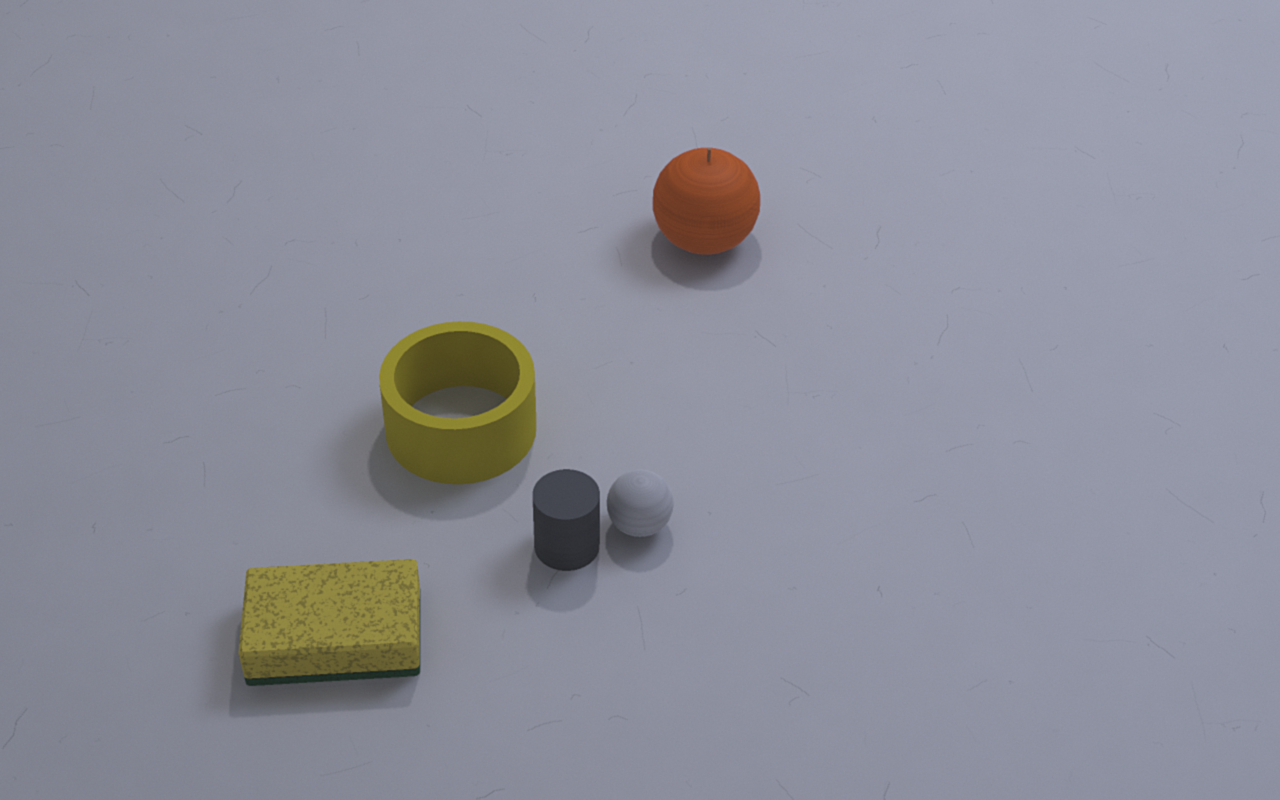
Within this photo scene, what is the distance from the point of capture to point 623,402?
3.625 feet

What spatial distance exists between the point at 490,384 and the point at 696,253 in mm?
186

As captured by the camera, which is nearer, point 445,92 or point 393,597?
point 393,597

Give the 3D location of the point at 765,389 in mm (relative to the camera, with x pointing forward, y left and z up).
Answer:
(1116, -80, 7)

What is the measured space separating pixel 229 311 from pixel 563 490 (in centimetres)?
30.5

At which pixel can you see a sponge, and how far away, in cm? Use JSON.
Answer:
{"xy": [331, 622], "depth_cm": 94.1}

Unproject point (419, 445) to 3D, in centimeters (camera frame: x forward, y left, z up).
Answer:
(103.5, 13.1, -2.7)

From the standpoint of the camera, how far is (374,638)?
0.934 m

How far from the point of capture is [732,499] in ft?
3.440

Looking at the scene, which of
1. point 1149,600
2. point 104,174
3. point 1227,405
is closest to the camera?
point 1149,600

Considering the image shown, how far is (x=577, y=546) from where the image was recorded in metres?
0.993

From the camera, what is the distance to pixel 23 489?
1043 millimetres

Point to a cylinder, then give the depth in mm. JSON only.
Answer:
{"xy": [566, 519], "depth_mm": 975}

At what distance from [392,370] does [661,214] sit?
234 mm

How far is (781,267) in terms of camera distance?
1.201m

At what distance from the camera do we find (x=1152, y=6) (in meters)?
1.446

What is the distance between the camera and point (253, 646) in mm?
928

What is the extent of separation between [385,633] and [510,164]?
455mm

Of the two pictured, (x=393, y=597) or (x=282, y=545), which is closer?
(x=393, y=597)
